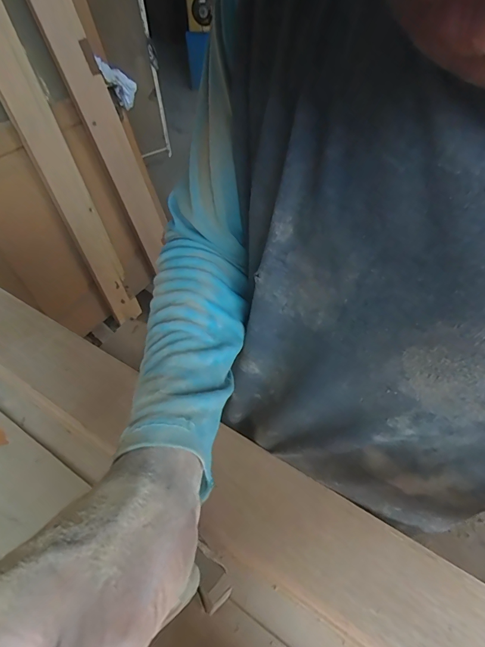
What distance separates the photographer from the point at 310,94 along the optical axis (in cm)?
18.1

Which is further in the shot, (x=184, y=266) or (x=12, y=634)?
(x=184, y=266)

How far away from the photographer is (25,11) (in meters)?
1.261

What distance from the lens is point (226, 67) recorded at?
0.229 metres

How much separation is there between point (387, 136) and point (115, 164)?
5.548 feet

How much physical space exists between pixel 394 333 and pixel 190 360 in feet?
0.408

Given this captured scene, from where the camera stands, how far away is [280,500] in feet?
1.286

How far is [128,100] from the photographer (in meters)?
1.590

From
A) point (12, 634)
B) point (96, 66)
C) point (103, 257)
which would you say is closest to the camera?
point (12, 634)

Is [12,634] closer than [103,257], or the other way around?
[12,634]

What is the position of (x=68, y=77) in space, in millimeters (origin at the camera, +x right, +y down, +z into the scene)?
(-653, -926, 1395)

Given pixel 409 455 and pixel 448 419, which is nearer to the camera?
pixel 448 419

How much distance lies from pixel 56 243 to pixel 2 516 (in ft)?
4.697

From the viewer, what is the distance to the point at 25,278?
5.073 feet

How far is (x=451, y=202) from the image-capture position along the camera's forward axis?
0.150 m

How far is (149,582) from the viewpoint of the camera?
0.145m

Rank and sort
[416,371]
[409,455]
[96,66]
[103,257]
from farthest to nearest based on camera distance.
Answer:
[103,257] → [96,66] → [409,455] → [416,371]

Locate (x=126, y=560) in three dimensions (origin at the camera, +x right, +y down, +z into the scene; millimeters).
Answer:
(-46, 93, 146)

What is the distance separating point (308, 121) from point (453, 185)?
80 millimetres

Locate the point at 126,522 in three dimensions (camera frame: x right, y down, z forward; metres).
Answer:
(-0.048, 0.082, 0.154)

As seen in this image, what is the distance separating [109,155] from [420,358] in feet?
5.512

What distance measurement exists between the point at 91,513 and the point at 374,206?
18.7 cm

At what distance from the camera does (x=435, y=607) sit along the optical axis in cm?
33.5
